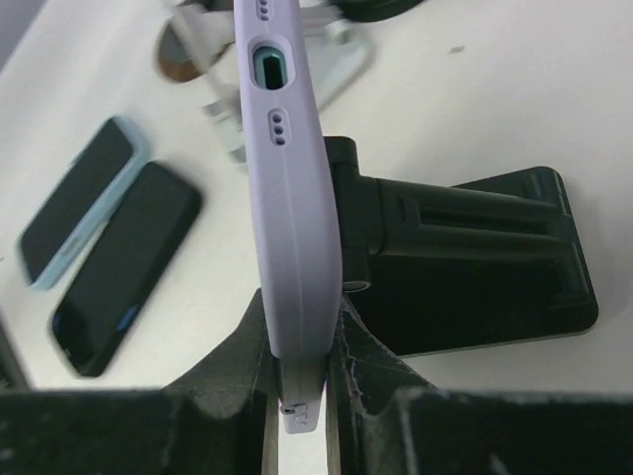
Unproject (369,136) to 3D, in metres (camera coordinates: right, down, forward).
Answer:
(0.029, -0.056, 0.282)

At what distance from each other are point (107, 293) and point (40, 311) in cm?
9.8

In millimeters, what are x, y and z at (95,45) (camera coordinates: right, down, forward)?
(-226, -196, 510)

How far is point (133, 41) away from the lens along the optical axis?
0.468 meters

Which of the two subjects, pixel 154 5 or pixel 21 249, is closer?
pixel 21 249

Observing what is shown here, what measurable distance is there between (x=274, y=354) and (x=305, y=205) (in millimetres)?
30

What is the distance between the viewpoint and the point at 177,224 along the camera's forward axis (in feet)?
1.083

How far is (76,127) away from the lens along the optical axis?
47.4 cm

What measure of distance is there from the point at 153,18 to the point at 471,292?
410mm

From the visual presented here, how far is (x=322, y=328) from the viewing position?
8.7 centimetres

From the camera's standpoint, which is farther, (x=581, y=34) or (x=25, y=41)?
(x=25, y=41)

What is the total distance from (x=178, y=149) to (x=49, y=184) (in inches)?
6.81

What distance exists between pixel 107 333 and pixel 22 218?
0.699 feet

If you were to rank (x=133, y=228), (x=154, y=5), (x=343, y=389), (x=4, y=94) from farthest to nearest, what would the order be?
(x=4, y=94) > (x=154, y=5) > (x=133, y=228) > (x=343, y=389)

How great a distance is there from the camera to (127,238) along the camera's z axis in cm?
35.3

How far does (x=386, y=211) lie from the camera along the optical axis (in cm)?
13.2

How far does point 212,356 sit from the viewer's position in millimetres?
92

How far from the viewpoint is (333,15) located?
0.978 ft

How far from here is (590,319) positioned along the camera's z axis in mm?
184

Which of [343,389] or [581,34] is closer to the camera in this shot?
[343,389]

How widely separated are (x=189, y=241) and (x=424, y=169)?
6.42 inches

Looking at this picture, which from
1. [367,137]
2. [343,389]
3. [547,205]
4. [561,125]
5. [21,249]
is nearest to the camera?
[343,389]

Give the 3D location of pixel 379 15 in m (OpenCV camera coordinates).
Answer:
(0.038, -0.134, 0.305)
